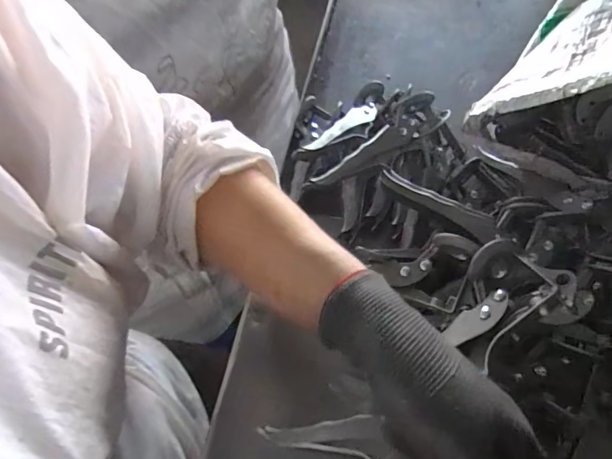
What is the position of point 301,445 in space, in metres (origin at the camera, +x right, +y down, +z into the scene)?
(-0.002, 0.150, 0.303)

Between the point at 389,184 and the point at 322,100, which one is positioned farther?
the point at 322,100

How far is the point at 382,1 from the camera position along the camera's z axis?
2.479 ft

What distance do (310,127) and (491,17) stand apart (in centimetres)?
38.1

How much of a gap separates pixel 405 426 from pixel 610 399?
19.2 centimetres

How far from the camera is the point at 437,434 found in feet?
0.649

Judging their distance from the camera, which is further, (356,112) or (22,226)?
(356,112)

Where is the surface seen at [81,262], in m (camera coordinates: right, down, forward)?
(-0.113, 0.017, 0.229)

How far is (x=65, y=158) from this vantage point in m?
0.212

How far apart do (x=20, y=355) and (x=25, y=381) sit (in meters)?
0.010

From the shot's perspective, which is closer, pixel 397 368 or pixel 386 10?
pixel 397 368

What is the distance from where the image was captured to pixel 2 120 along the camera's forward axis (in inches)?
7.75

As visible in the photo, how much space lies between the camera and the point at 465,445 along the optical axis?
0.633 ft

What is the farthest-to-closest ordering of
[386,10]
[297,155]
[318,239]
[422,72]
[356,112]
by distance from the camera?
[386,10] > [422,72] > [356,112] > [297,155] > [318,239]

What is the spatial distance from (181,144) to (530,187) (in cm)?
32.5

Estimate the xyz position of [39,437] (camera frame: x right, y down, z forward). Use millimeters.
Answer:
(-106, 83, 181)

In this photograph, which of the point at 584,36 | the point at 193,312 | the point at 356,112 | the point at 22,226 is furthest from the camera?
the point at 193,312

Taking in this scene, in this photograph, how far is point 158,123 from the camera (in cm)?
26.4

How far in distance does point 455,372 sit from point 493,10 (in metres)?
0.662

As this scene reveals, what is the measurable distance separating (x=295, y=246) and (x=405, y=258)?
130 millimetres

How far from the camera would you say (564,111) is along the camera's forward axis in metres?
0.391

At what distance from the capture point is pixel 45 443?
0.183 m

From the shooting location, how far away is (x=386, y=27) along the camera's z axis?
2.275 ft
